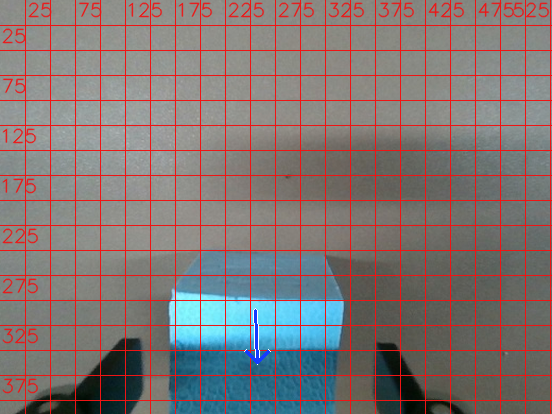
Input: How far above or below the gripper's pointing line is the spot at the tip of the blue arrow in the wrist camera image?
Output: 0.014 meters up in the tool frame.
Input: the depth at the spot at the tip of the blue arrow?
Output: About 0.138 meters.
